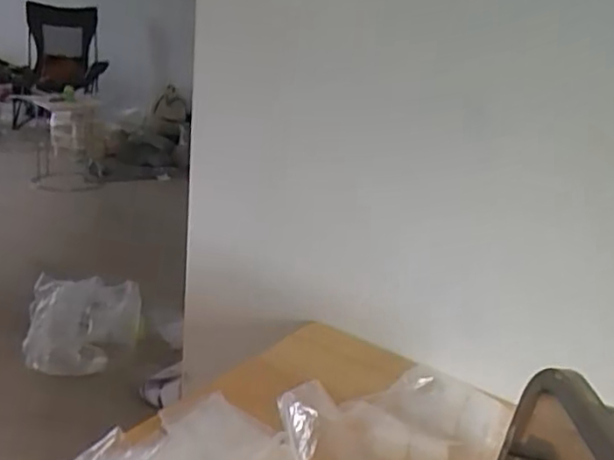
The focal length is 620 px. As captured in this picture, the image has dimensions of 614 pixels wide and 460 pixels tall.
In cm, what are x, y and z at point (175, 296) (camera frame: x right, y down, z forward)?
(-46.5, 23.7, 221.8)

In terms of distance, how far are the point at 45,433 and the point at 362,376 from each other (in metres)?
0.998

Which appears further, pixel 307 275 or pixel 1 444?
pixel 1 444

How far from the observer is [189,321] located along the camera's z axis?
1.175 meters

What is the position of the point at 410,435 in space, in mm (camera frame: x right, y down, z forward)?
(99, 197, 598)

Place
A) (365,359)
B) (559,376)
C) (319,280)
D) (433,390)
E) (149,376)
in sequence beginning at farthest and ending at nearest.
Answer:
1. (149,376)
2. (319,280)
3. (365,359)
4. (433,390)
5. (559,376)

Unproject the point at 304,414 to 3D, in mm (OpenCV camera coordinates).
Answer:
(-2, 178, 601)

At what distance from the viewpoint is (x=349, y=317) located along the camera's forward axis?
1.020 meters

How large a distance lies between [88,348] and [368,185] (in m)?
1.053

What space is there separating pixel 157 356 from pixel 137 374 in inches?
2.70

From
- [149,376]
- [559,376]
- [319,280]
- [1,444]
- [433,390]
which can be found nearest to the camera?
[559,376]

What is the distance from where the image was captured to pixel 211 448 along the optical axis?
57.8cm

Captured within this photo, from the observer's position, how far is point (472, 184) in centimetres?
80.9

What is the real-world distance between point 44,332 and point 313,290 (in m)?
0.886

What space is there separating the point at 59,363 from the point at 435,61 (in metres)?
1.309

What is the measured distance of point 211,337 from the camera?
1.164 meters

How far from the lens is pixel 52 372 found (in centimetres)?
159.5

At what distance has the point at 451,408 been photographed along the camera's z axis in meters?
0.655

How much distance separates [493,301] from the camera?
0.802 meters

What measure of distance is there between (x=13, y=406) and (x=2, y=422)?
50 mm

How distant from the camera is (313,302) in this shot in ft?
3.389

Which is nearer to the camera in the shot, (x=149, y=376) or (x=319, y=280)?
(x=319, y=280)

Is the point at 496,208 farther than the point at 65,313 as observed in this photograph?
No
